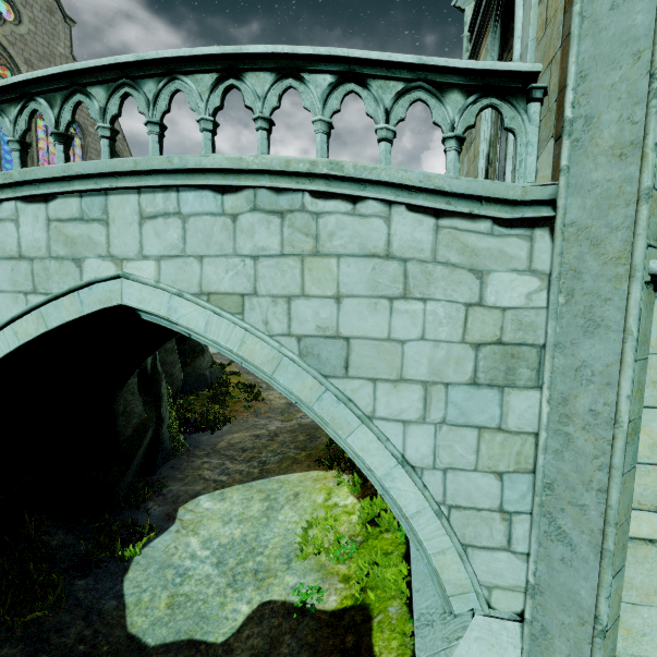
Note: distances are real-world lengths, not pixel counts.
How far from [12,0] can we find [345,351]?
118ft

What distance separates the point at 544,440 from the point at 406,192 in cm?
255

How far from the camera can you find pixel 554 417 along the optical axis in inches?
117

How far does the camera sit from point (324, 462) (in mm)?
10111

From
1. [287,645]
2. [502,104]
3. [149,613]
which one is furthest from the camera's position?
[149,613]

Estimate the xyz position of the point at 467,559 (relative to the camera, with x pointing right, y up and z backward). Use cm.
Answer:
(143, -237, -356)

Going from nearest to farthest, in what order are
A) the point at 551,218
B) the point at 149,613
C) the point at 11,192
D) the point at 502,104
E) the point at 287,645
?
the point at 551,218
the point at 502,104
the point at 11,192
the point at 287,645
the point at 149,613

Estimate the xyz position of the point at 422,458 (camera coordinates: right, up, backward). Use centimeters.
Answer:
(97, -135, -362)

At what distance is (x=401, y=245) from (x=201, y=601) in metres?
6.97

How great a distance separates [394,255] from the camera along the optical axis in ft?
11.5

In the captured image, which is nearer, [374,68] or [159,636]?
[374,68]

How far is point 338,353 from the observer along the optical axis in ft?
12.1

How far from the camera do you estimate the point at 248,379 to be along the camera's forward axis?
22508 mm

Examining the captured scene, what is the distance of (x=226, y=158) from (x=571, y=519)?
4575mm

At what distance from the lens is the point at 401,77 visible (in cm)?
351

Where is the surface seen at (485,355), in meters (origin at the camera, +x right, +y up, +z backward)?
(1.53, -0.26, -3.41)

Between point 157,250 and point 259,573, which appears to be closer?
point 157,250

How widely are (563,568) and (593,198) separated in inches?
120

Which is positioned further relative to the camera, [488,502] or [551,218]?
[488,502]

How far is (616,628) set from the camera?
3.10 m

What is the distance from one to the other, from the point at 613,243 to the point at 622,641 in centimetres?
355

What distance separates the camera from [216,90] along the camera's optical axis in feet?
12.9

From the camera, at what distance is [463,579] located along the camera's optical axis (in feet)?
11.9
